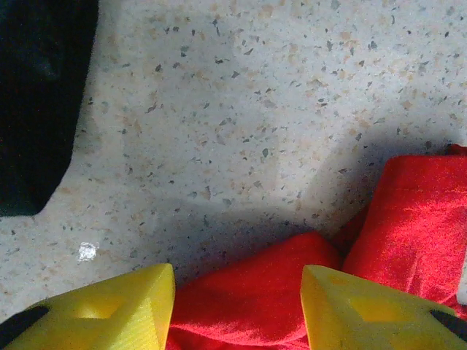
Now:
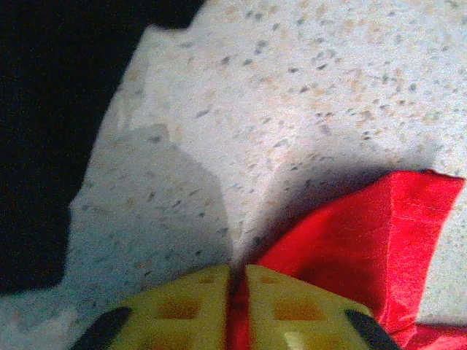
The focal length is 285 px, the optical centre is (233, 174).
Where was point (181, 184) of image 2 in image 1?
[149, 161]
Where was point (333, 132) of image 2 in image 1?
[280, 104]
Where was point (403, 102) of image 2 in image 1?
[363, 62]
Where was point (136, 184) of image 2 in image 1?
[118, 163]
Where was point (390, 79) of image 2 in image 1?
[336, 44]
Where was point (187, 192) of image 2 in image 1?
[155, 165]
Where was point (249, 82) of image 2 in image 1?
[183, 79]
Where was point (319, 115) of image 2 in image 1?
[258, 93]
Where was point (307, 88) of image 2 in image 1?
[239, 73]
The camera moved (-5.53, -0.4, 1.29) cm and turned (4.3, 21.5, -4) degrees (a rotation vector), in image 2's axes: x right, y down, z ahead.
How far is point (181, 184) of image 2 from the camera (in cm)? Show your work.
In image 1: (149, 161)
Lens distortion: small
Without the rotation = (149, 161) rotated by (-4.3, -21.5, 4) degrees = (12, 171)
Disparity in x = 12 - 181 = -169 px
Pixels from centre = 12 - 233 = -221 px
Depth = (focal length * move right - pixels from centre * move ahead) / disparity = (285 * (-5.53) - (-221) * 1.29) / (-169) = (-1576.05 - (-285.09)) / (-169) = -1290.96 / (-169) = 7.6 cm
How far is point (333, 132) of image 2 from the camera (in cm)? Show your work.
In image 1: (280, 104)
Lens distortion: small
Without the rotation = (280, 104) rotated by (-4.3, -21.5, 4) degrees = (176, 126)
Disparity in x = 176 - 333 = -157 px
Pixels from centre = 176 - 233 = -57 px
Depth = (focal length * move right - pixels from centre * move ahead) / disparity = (285 * (-5.53) - (-57) * 1.29) / (-157) = (-1576.05 - (-73.53)) / (-157) = -1502.52 / (-157) = 9.6 cm
